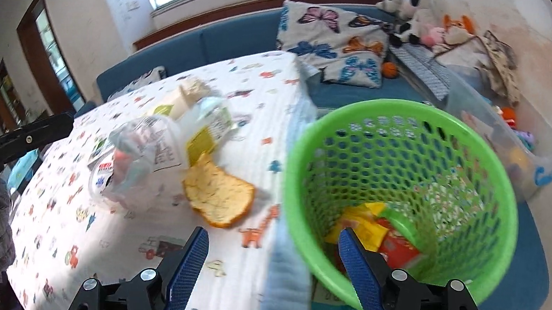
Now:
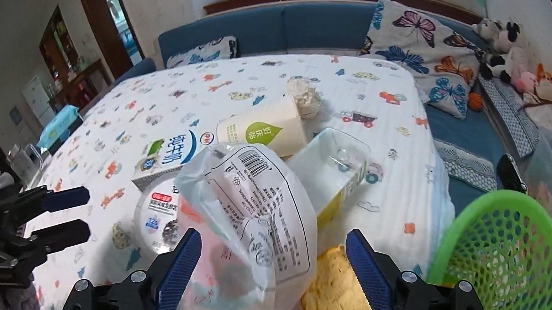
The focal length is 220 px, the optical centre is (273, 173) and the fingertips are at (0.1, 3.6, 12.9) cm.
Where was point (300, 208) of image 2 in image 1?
[174, 135]
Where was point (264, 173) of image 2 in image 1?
[156, 124]
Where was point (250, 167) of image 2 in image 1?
[149, 122]
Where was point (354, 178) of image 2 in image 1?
[218, 119]
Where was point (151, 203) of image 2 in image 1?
[99, 171]
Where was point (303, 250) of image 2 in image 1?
[175, 153]
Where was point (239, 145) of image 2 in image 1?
[145, 116]
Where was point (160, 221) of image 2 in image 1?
[104, 178]
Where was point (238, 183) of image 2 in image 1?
[142, 132]
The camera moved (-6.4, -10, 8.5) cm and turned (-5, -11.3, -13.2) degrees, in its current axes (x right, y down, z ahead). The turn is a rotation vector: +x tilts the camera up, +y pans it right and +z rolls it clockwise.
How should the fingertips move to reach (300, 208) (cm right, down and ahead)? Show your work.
In image 1: (174, 135)
Lens distortion: too large to triangulate
Estimated depth ~ 13.5 cm
Right of the camera = (x - centre x) * depth / focal length = (300 - 273) * 13.5 / 220 = 1.7 cm
Down from the camera = (y - centre y) * depth / focal length = (208 - 173) * 13.5 / 220 = 2.1 cm
Offset = (right, down, depth) - fingertips = (1.7, 2.1, 13.5) - (0.1, 3.6, 12.9) = (1.6, -1.5, 0.6) cm
Between the fingers? maybe
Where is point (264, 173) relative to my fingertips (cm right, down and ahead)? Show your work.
In image 1: (156, 124)
Lens distortion: too large to triangulate
Estimated depth ~ 14.9 cm
Right of the camera = (x - centre x) * depth / focal length = (264 - 273) * 14.9 / 220 = -0.6 cm
Down from the camera = (y - centre y) * depth / focal length = (173 - 173) * 14.9 / 220 = 0.0 cm
Offset = (right, down, depth) - fingertips = (-0.6, 0.0, 14.9) - (0.1, 3.6, 12.9) = (-0.7, -3.6, 2.0) cm
Between the fingers? no
